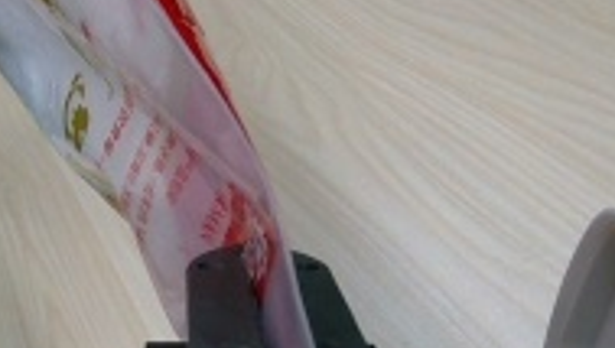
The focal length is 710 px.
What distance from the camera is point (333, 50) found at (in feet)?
1.530

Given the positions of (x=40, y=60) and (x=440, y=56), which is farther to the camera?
(x=440, y=56)

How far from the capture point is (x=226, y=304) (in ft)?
0.300

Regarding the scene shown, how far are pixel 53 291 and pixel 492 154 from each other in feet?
0.776

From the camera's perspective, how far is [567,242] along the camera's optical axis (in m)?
0.336

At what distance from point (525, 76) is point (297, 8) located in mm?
164

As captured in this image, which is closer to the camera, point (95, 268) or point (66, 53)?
point (66, 53)

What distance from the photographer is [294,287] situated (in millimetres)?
86

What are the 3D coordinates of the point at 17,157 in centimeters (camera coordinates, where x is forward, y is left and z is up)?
(43.6, 18.6, 1.2)

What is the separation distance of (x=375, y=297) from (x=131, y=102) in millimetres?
211

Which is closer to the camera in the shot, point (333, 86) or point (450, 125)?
point (450, 125)

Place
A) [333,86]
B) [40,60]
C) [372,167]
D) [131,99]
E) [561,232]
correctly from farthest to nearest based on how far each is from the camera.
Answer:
[333,86], [372,167], [561,232], [40,60], [131,99]

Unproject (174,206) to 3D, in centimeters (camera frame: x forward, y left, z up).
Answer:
(14.1, 2.7, -0.7)

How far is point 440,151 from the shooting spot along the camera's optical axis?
15.27 inches

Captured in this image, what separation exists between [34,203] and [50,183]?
0.65 inches

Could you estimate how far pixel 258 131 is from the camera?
1.379 feet

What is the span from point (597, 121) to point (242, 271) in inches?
12.67

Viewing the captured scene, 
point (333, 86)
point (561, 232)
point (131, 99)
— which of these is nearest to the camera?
point (131, 99)

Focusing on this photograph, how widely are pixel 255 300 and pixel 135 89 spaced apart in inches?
2.19

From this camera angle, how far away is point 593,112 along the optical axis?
39.4 centimetres

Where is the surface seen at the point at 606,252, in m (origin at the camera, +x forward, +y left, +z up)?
(0.133, -0.052, -0.014)

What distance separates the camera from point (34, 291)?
0.354 m

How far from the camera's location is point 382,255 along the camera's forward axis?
0.343 m
